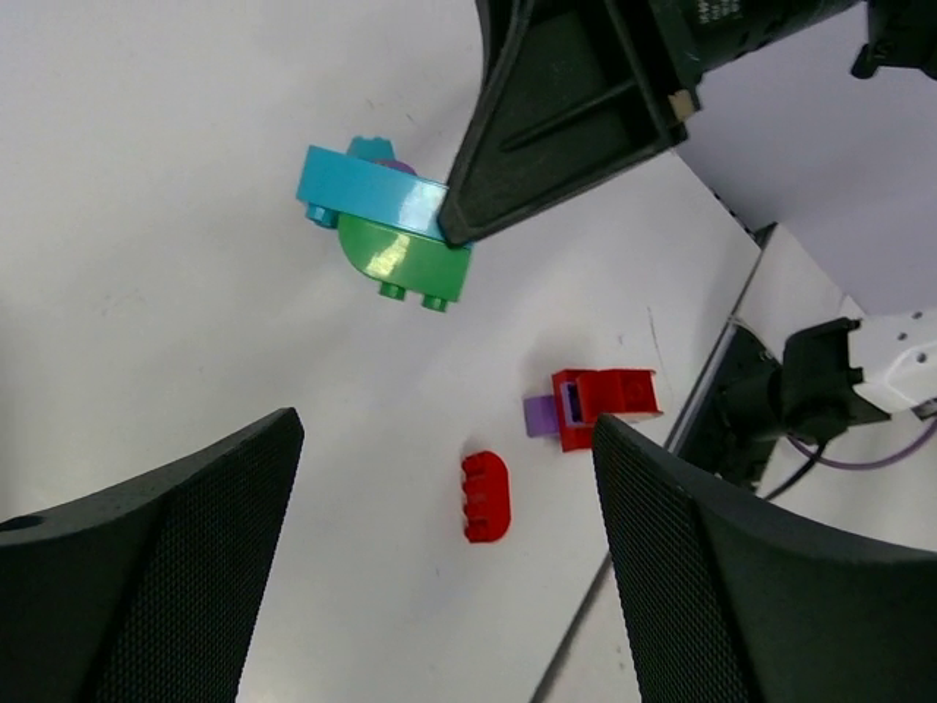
**Turn the image a quarter turn anticlockwise: which of the green lego located at (396,257) or the red lego located at (486,506) is then nearer the right-hand edge?**
the red lego

**Suppose a leash fixed at the camera lets a toy go as far as the red lego located at (486,506) at most. Could the toy get to the green lego located at (396,257)?**
yes

**Moving at the same steady speed straight from the camera, which could the gripper reach last, the red lego located at (486,506) or the green lego located at (396,257)?**
the red lego

**Treating the image as a 2D array with row 0 at the bottom, is the green lego located at (396,257) in a higher-numbered row than the red lego located at (486,506)?**
yes

